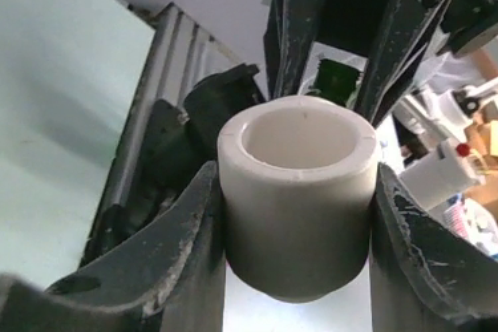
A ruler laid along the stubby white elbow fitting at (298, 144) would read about two inches.
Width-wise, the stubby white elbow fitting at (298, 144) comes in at one inch.
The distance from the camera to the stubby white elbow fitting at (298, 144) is five inches.
